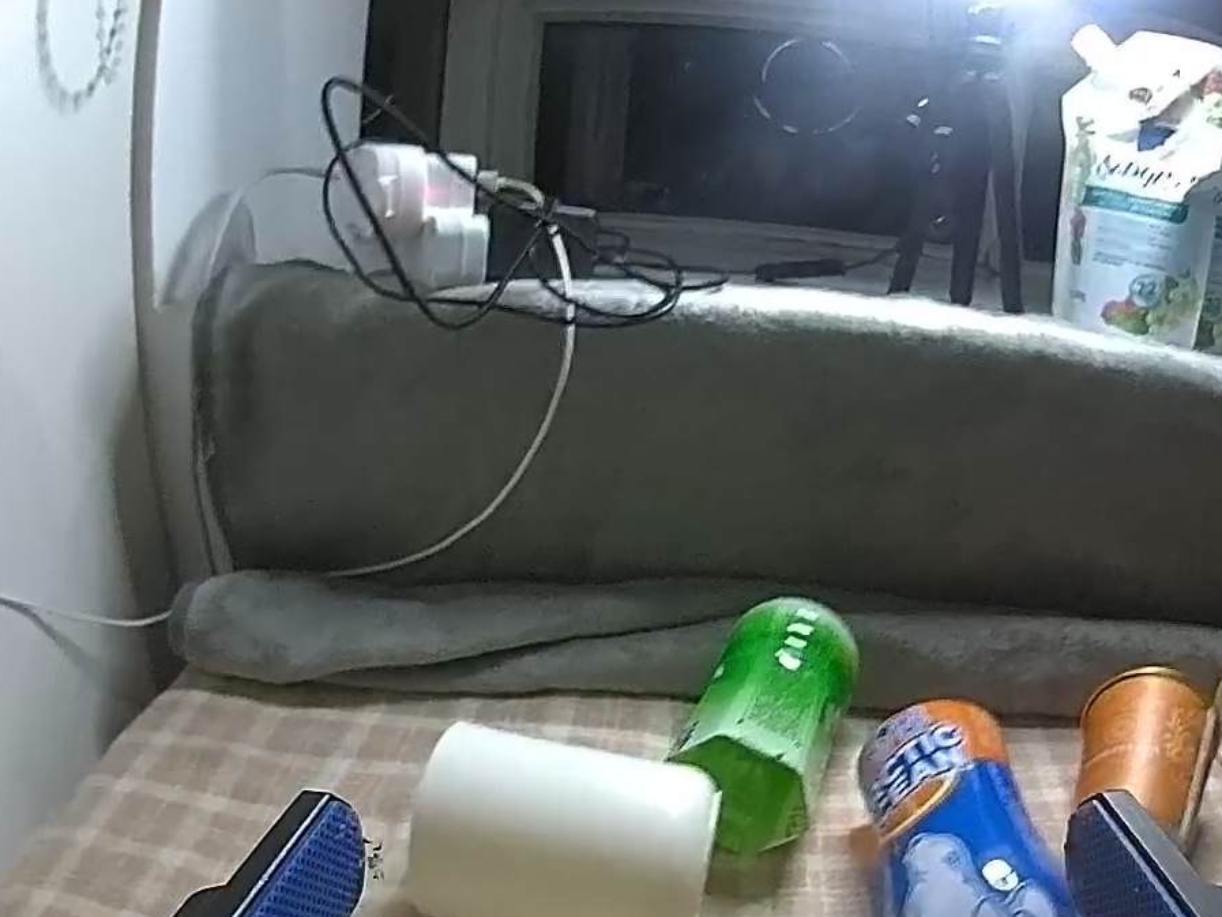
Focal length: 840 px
Q: An instruction says 'move ___ from the green cup @ (771, 726) to reach the white cup @ (557, 845)' in the camera's view. Which word would make it wrong, left or right?
A: right
Q: Reading the image from its right edge, does the green cup @ (771, 726) come later than the white cup @ (557, 845)?
A: no
